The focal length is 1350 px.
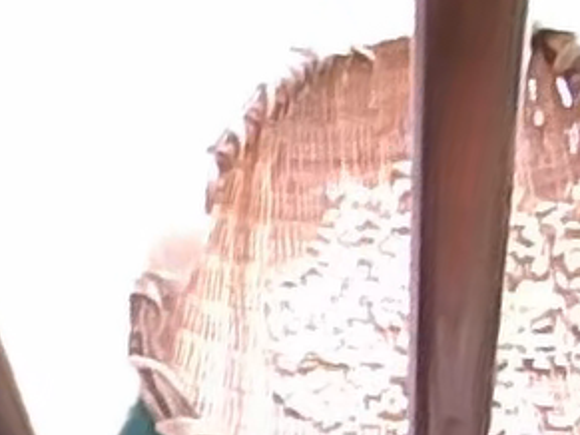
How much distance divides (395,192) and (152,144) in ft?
0.702

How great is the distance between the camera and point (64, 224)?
0.837m

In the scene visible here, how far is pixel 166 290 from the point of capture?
83.6 centimetres

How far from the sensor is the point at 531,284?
0.924m

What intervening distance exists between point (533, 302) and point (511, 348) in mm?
38

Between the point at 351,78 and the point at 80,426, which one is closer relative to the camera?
the point at 80,426

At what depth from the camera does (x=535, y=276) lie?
36.42 inches

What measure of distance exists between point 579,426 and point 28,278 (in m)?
0.351

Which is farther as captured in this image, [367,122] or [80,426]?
[367,122]

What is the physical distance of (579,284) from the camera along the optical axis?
907 millimetres

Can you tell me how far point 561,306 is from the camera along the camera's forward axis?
90.4 centimetres

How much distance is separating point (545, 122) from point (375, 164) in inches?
4.95

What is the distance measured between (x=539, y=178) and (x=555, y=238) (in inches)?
2.27

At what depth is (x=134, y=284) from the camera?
0.840m

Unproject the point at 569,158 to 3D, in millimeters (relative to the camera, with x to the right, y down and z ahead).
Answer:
(197, -42, 963)

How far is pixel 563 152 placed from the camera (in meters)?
0.968

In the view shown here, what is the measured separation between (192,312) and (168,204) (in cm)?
7.6

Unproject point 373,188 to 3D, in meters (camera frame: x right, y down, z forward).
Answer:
(0.060, -0.021, 0.978)

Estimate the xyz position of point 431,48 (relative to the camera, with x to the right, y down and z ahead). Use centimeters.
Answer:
(2.3, -2.7, 22.0)

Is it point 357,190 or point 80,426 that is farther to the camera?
point 357,190

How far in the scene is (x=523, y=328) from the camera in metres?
0.904
